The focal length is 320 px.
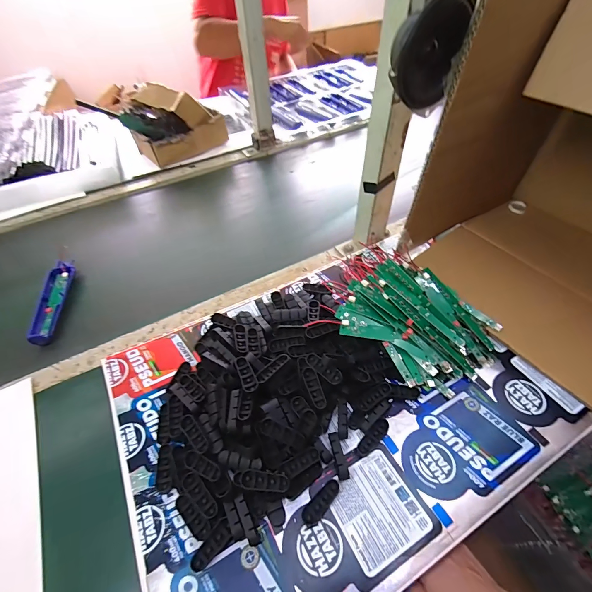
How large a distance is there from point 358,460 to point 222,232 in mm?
805

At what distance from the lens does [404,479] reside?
1.097 ft

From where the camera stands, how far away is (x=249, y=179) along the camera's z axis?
0.939 metres

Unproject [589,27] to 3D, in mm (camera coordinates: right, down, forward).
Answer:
(465, -426, 504)

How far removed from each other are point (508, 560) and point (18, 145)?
4.527 feet

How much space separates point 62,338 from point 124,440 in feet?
0.757

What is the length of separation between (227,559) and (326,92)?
1.197m

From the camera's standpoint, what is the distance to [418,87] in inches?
13.64

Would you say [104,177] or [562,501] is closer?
[562,501]

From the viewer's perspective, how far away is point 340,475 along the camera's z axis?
331 mm

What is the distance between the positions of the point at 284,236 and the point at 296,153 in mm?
248

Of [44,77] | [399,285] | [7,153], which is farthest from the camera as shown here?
[44,77]

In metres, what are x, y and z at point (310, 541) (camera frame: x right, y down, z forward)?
(0.014, 0.234, 0.303)

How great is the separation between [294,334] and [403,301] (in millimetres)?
153

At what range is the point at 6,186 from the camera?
69.6 centimetres

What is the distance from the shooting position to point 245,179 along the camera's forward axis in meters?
0.937

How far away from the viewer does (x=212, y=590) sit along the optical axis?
11.17 inches

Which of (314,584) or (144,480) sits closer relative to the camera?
(314,584)

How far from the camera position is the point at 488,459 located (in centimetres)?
34.2

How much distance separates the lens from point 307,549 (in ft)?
0.982

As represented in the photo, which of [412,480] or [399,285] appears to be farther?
[399,285]

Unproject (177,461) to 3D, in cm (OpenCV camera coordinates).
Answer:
(-12.6, 17.6, 33.8)

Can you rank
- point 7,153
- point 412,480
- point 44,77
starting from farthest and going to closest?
point 44,77 → point 7,153 → point 412,480
